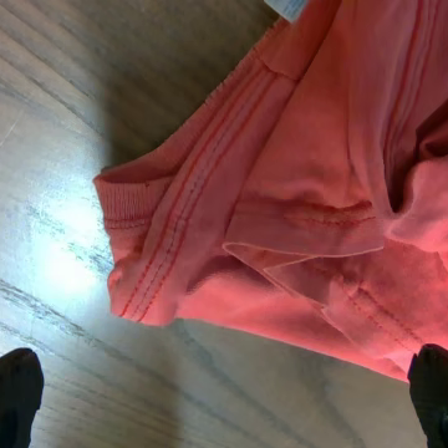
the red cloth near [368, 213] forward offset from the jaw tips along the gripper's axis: 6 centimeters.
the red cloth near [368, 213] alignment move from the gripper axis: Right: 5 centimeters and up: 1 centimeter.
